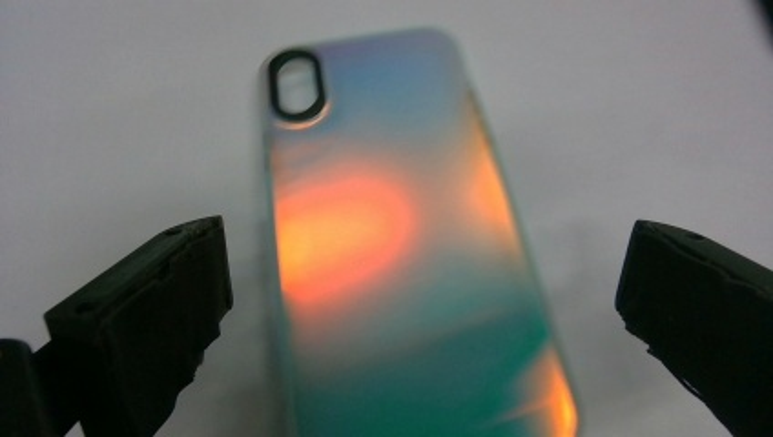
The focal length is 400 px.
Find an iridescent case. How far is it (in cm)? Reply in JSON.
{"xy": [401, 264], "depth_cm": 10.3}
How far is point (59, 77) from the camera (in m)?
0.149
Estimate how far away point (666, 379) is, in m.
0.112
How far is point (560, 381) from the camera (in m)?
0.102
